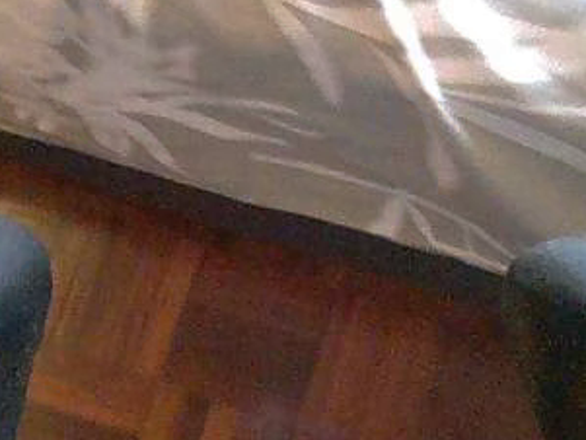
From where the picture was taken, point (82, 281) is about six hundred ninety millimetres away.
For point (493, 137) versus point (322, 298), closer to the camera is point (493, 137).
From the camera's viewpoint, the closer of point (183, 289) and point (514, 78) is point (514, 78).
